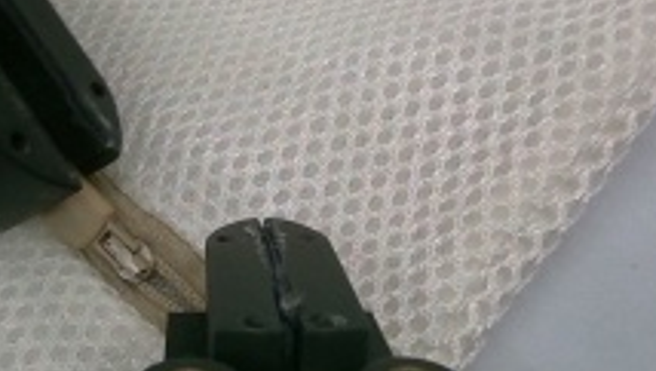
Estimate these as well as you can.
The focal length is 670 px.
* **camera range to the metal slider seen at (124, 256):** 4 inches
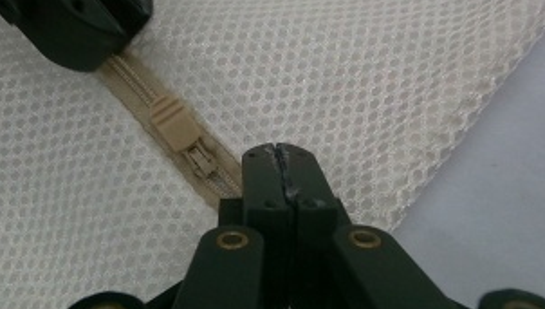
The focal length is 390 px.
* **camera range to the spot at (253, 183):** 3 inches
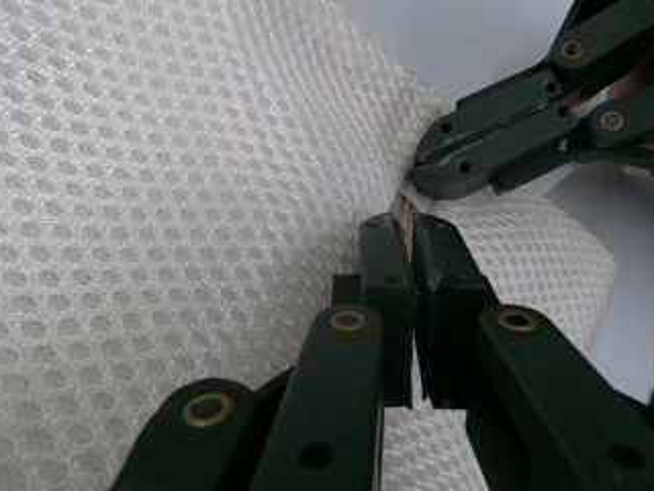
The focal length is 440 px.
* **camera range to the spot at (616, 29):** 4 inches
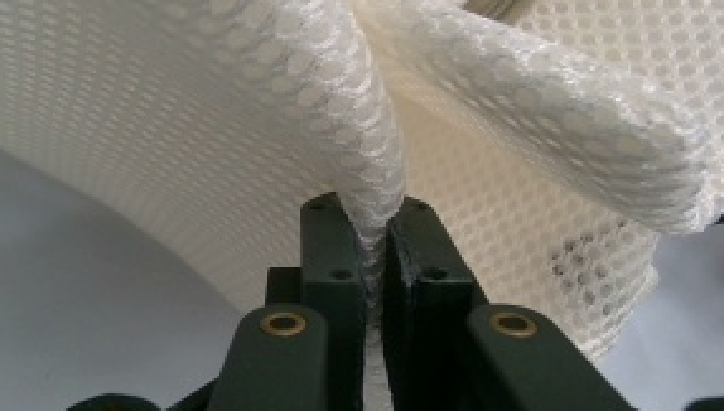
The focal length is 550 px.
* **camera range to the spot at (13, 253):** 7 inches
